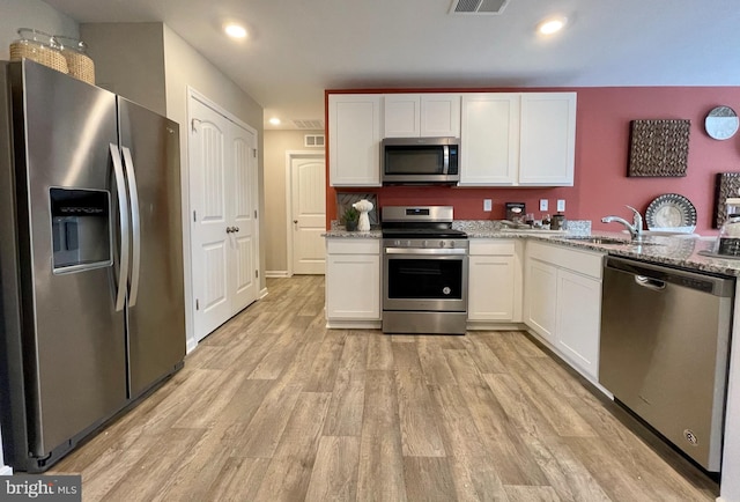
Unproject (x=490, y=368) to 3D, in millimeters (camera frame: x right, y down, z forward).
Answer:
(849, 825, 2465)

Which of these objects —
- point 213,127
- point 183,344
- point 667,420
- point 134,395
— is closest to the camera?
point 667,420

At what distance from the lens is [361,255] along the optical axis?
3211 millimetres

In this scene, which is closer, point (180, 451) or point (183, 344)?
point (180, 451)

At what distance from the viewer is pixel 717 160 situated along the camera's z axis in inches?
142

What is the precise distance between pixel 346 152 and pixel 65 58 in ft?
7.01

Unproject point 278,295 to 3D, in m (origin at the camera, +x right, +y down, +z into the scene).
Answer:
(-1.21, 0.59, 4.62)

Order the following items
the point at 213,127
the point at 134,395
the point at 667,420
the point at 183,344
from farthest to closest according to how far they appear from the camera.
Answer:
the point at 213,127 > the point at 183,344 > the point at 134,395 > the point at 667,420

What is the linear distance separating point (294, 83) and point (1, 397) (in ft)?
10.6

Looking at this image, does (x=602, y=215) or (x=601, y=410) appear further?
(x=602, y=215)

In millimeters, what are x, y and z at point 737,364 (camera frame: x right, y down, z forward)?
(1298, 403, 1240)

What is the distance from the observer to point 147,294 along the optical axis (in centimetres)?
198

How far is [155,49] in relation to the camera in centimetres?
244

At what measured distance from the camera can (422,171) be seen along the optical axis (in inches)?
133

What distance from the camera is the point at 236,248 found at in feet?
11.9

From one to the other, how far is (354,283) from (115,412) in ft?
6.33

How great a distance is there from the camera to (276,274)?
5.94 metres

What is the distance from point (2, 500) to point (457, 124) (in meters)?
3.71

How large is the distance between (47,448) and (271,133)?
5143 millimetres

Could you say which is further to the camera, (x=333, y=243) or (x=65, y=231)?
(x=333, y=243)

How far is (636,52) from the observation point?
287 cm

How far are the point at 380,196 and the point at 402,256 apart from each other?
924mm

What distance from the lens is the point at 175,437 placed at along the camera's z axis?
1.68 meters
